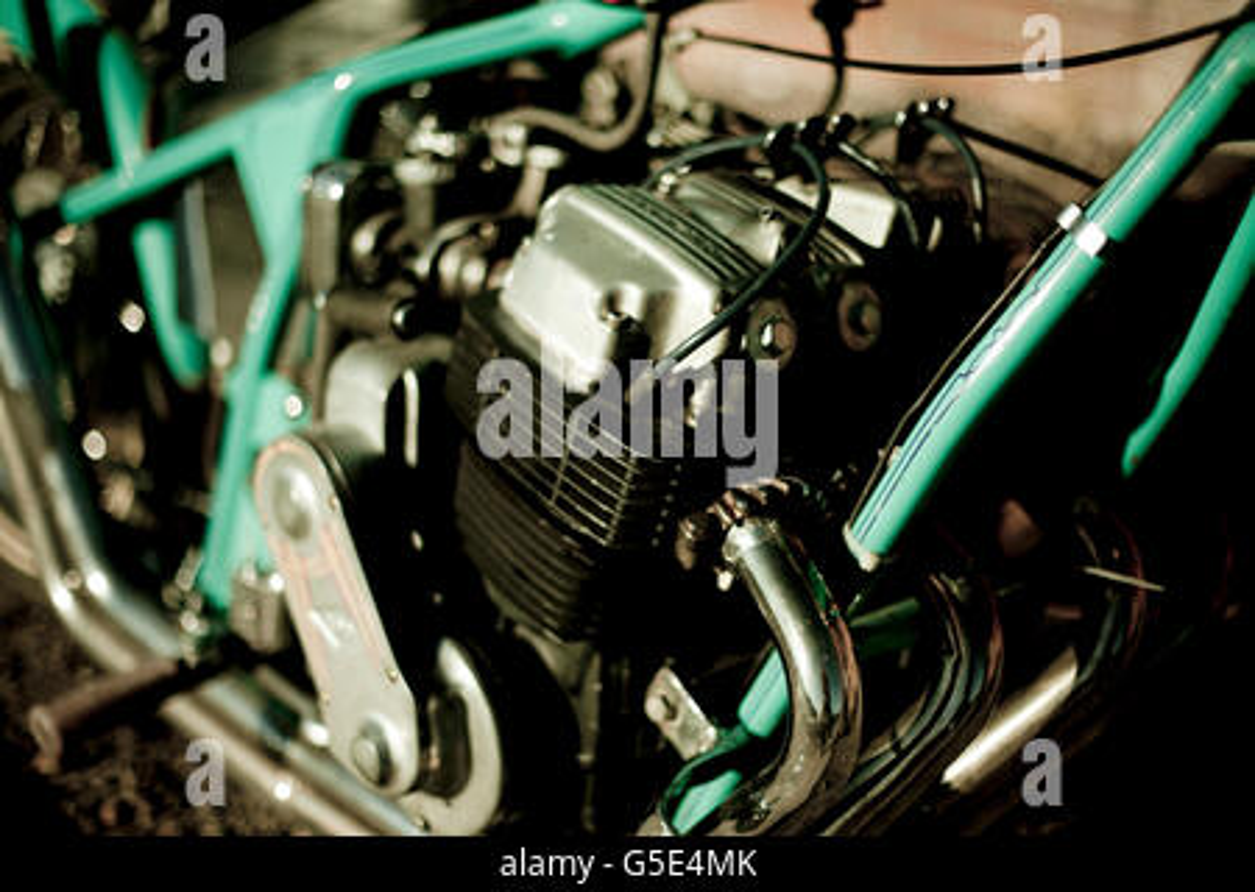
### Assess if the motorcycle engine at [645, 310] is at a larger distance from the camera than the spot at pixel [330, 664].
No

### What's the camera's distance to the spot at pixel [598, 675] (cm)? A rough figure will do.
133 centimeters

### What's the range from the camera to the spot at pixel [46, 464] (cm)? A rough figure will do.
176 centimeters

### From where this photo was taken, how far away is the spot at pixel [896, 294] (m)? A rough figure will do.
1.28 meters

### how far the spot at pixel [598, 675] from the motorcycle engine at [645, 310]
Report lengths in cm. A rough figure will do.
33 centimeters

